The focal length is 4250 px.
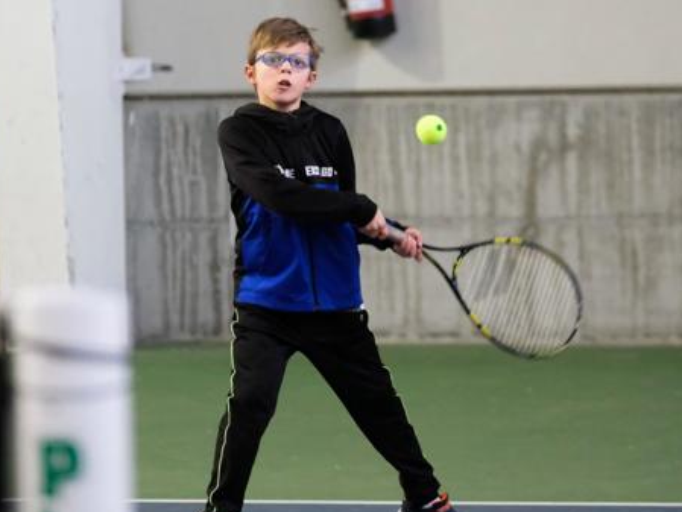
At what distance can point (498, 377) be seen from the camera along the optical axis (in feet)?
65.5

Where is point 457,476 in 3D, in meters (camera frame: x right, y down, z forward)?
(0.40, 0.75, 14.47)

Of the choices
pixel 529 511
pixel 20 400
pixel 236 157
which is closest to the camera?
pixel 20 400

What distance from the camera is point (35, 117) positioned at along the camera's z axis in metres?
21.4

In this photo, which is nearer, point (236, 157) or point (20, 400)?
point (20, 400)

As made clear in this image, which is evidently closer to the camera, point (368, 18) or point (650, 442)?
point (650, 442)

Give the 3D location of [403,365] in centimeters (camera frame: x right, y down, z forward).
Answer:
(31, 54, 2106)

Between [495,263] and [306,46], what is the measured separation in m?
4.62

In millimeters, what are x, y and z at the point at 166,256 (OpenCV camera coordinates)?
(-957, 0, 23275)

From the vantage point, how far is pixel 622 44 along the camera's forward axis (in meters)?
22.4

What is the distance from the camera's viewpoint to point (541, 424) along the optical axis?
55.8 feet

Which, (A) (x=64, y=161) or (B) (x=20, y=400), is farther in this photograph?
(A) (x=64, y=161)

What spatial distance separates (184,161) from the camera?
23.2 meters

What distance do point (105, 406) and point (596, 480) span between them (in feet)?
30.7

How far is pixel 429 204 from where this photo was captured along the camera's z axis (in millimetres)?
22911

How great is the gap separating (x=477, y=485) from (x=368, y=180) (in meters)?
8.88

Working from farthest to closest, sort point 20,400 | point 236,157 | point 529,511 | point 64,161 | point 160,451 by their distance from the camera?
1. point 64,161
2. point 160,451
3. point 529,511
4. point 236,157
5. point 20,400

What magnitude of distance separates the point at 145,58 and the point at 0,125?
127cm

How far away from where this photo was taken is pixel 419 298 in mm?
23014

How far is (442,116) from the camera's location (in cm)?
2267

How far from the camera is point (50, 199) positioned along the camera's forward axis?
21.5 meters

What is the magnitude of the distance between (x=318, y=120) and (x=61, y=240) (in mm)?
10605

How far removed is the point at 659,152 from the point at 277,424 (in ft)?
20.1
